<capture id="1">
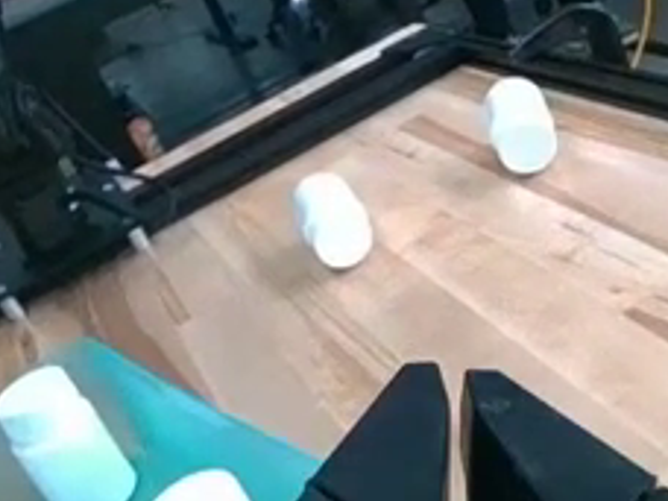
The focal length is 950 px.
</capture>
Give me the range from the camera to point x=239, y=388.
Around 0.510 metres.
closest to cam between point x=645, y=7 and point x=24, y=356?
Point x=24, y=356 is in front.
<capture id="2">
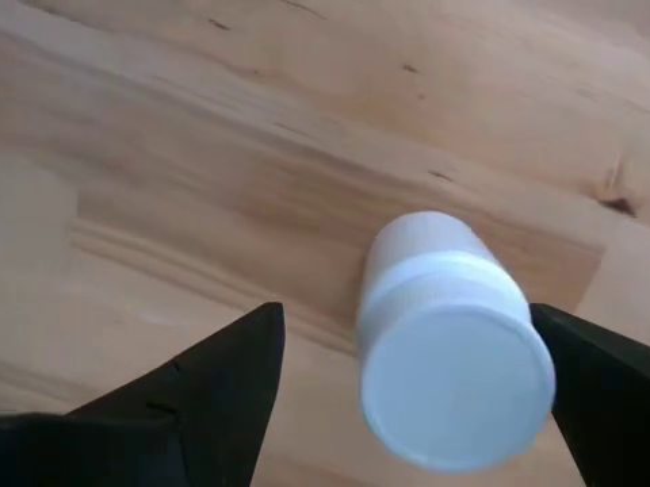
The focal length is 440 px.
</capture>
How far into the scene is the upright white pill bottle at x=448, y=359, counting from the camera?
Roughly 0.069 metres from the viewpoint.
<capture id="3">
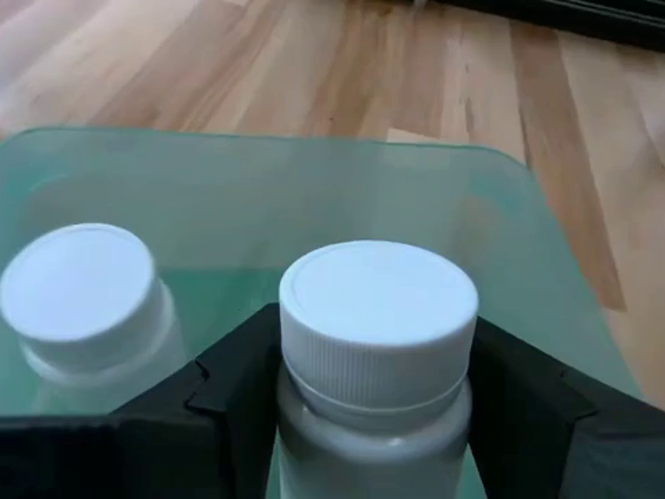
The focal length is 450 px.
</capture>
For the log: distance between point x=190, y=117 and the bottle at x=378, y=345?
I'd say 0.238 metres.
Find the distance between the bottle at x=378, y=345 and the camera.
0.068 metres, roughly.
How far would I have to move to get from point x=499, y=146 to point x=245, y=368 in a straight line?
Somewhere around 0.261 metres.
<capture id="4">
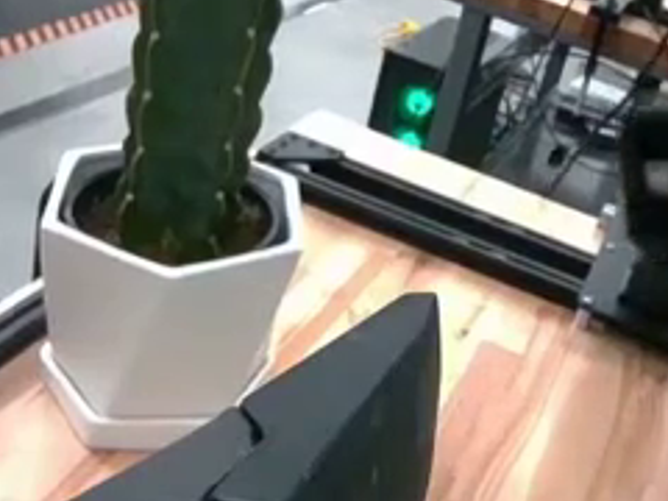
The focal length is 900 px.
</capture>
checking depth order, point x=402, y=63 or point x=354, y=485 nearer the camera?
Point x=354, y=485.
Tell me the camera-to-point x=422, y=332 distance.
Point x=422, y=332 sits about 0.095 metres away.
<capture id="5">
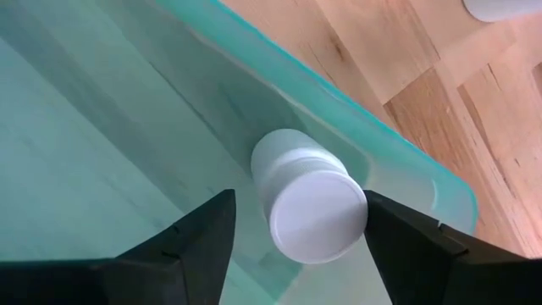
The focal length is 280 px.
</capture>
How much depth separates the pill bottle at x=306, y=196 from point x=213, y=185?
Roughly 0.066 metres.
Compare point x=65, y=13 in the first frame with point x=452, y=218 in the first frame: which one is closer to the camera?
It's point x=452, y=218 in the first frame.
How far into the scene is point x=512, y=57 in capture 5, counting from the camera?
The depth is 0.164 metres.
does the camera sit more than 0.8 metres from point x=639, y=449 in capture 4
No.
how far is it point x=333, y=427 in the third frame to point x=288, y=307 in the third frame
My estimate is 0.022 metres.
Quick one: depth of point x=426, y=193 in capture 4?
Depth: 0.866 metres.
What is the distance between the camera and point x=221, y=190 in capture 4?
Approximately 0.524 metres.
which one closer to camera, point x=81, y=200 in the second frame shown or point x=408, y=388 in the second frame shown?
Pretty sure it's point x=408, y=388 in the second frame shown.
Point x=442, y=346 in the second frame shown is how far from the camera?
It's 0.069 metres away.
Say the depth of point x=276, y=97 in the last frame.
Depth: 0.149 metres.
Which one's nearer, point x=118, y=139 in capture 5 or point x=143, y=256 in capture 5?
point x=143, y=256 in capture 5
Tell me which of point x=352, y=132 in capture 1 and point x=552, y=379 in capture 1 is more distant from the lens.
Point x=352, y=132 in capture 1, by depth.
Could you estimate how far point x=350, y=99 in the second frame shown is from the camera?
It's roughly 0.127 metres from the lens.
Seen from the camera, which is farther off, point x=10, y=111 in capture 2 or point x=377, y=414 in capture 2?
Farther: point x=10, y=111 in capture 2
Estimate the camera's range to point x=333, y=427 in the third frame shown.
Point x=333, y=427 in the third frame shown sits about 0.076 metres away.
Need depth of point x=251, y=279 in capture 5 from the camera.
Estimated at 0.173 metres.
